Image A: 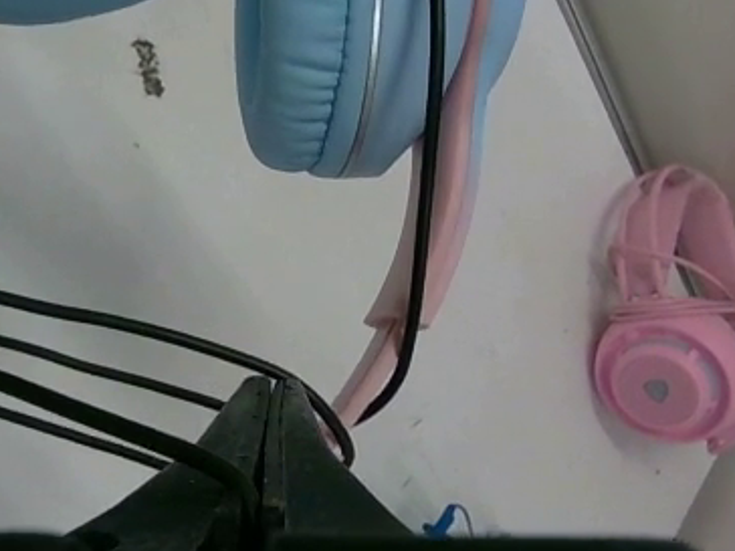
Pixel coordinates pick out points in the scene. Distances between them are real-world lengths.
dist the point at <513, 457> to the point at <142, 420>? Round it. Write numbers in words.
Twenty-eight centimetres.
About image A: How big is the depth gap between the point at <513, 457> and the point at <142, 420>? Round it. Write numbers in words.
Eighteen centimetres.
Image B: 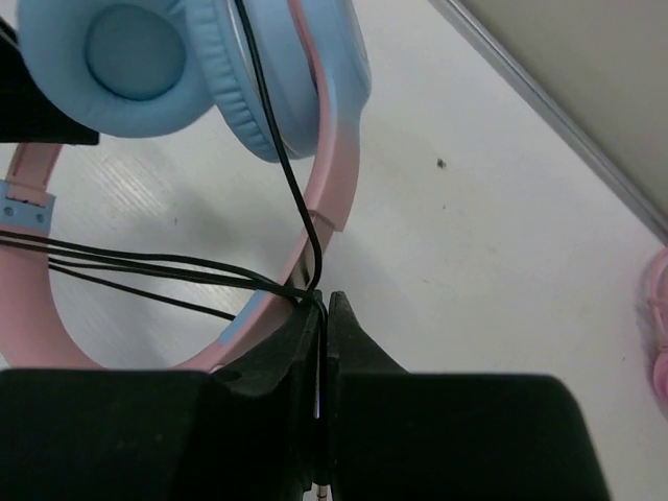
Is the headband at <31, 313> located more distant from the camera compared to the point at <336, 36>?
Yes.
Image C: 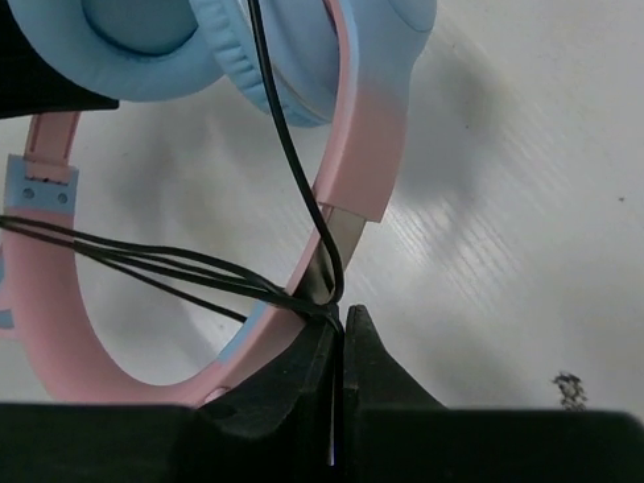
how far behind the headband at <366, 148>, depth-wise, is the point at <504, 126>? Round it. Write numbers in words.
Ten centimetres.
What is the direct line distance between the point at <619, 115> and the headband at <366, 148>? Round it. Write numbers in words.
Fifteen centimetres.
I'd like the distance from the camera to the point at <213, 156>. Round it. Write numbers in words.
Twenty-nine centimetres.
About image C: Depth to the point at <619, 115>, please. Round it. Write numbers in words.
Twenty-two centimetres.
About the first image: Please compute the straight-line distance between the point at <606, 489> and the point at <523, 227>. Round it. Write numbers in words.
Twenty-two centimetres.
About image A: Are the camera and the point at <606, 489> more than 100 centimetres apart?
No.
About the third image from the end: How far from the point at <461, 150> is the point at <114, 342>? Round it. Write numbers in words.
Twenty-six centimetres.
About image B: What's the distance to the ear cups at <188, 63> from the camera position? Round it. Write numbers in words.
Seventeen centimetres.
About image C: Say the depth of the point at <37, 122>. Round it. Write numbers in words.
Twenty-four centimetres.
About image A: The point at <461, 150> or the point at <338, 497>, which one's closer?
The point at <338, 497>.
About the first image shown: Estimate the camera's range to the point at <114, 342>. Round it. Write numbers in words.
Thirty-seven centimetres.
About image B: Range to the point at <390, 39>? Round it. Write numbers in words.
Forty-seven centimetres.
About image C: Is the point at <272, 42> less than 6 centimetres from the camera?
No.
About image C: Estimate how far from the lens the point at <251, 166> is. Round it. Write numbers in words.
Twenty-nine centimetres.
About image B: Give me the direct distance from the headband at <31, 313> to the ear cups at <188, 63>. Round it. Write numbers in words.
Fourteen centimetres.
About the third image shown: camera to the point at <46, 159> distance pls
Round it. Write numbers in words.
Twenty-four centimetres.
